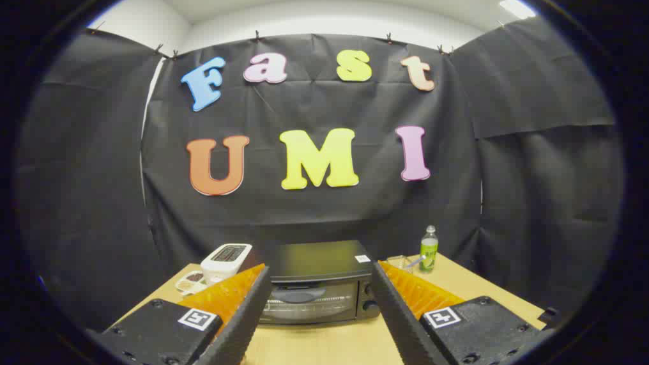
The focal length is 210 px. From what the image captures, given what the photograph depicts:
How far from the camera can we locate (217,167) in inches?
34.70

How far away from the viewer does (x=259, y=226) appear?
0.841m

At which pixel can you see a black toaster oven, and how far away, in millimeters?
(319,282), 343 millimeters

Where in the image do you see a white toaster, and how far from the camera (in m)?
[225, 261], 0.483 m

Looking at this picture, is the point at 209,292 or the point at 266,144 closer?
the point at 209,292

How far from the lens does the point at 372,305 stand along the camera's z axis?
35.8 cm

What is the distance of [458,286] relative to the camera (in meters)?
0.452

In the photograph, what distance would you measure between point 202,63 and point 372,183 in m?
1.316

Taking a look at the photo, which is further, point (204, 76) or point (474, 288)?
point (204, 76)

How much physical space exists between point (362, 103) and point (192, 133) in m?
0.895

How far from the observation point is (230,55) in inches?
38.16

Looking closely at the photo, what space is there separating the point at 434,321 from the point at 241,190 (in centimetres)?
91.0

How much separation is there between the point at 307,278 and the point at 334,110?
0.898m

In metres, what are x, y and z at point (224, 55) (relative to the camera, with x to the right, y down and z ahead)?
(-0.616, -0.920, 0.967)

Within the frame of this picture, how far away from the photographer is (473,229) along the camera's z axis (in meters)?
0.883

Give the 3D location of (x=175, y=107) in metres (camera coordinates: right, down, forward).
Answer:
(-0.839, -0.500, 0.893)

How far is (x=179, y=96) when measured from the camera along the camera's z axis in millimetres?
906

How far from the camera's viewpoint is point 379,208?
0.895 meters

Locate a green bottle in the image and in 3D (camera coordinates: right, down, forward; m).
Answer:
(428, 249), at (0.329, 0.237, 0.567)

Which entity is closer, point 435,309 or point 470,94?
point 435,309

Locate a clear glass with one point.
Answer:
[400, 264]

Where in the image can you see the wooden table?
[322,356]
